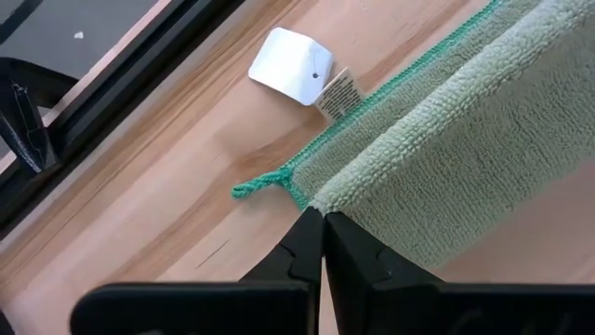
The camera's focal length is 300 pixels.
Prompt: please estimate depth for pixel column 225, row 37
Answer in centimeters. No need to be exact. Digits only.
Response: 18

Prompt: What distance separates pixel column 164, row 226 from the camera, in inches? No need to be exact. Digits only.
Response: 7

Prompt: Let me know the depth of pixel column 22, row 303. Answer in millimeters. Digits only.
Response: 198

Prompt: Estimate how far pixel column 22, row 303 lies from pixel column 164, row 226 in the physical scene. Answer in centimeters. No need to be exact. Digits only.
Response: 12

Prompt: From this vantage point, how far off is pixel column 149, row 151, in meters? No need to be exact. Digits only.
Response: 0.19

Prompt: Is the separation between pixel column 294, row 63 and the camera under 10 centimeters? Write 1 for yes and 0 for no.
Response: 0

